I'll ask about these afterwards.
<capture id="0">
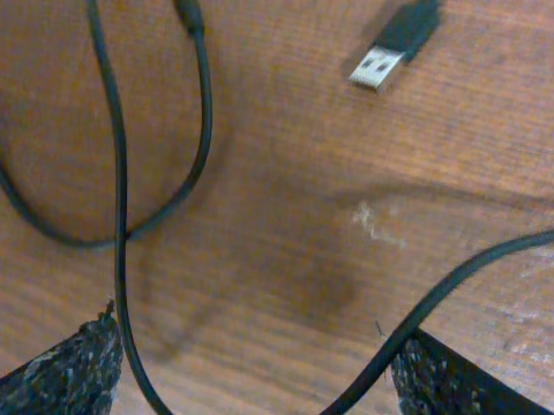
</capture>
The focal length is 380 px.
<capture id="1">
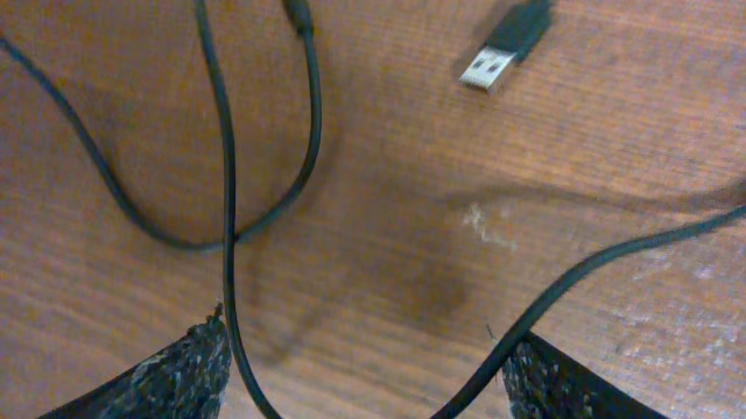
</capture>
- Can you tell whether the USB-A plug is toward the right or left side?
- right
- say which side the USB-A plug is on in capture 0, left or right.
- right
